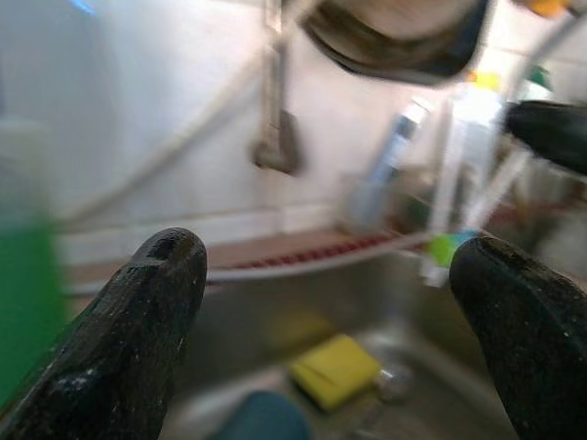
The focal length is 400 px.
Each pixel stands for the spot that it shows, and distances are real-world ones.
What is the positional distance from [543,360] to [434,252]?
46.8 centimetres

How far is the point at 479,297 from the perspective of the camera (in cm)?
8.8

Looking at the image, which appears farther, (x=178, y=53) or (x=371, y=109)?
(x=371, y=109)

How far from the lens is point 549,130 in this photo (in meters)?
0.21

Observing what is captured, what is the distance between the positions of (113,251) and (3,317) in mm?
277

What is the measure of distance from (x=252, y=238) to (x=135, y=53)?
24.4cm

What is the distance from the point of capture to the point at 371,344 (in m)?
0.53

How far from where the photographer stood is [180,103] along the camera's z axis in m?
0.41

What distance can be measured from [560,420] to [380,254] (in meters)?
0.45

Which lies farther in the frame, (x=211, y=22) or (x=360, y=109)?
(x=360, y=109)

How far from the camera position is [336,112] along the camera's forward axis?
0.52 m

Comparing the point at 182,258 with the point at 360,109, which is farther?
the point at 360,109

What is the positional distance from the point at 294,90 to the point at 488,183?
325 millimetres

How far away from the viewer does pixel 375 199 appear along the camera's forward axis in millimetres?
520

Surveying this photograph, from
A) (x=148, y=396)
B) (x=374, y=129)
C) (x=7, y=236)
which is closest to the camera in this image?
(x=148, y=396)

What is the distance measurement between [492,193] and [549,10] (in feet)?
1.20

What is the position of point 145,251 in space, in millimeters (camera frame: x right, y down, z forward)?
(-32, 7, 86)

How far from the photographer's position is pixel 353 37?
1.462 feet

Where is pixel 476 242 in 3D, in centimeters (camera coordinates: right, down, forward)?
(4.5, 0.5, 9.5)

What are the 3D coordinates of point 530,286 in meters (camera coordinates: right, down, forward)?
(0.045, 0.012, 0.073)

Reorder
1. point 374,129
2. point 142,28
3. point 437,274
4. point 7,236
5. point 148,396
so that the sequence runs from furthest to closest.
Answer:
point 374,129 → point 437,274 → point 142,28 → point 7,236 → point 148,396

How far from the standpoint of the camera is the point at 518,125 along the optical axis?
224mm

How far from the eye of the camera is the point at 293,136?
413mm
